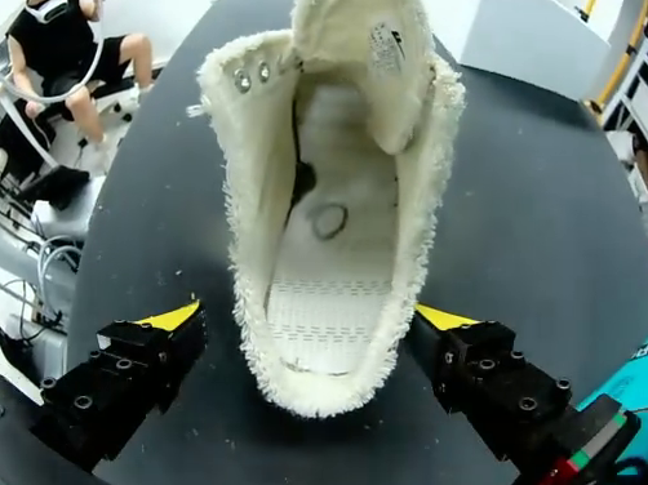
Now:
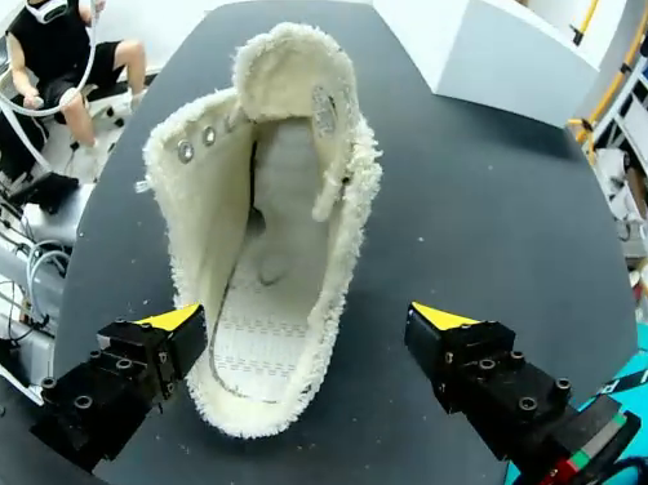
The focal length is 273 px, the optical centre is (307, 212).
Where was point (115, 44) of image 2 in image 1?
[120, 39]
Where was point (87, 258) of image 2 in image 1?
[107, 231]
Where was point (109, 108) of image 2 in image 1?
[116, 104]
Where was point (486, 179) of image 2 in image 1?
[518, 142]
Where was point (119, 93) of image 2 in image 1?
[125, 88]
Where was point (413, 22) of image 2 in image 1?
out of view
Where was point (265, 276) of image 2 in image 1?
[321, 231]
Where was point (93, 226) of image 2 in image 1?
[113, 198]
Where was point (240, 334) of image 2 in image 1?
[298, 298]
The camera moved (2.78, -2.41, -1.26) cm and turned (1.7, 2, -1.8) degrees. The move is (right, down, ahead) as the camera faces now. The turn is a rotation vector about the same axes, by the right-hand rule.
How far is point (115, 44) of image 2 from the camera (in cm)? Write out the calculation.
Same point in image 1: (120, 39)
Lens distortion: too large to triangulate
Estimated depth ≈ 95.6 cm
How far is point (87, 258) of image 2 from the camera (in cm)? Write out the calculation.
Same point in image 1: (107, 231)
Lens distortion: too large to triangulate
Estimated depth ≈ 17.1 cm
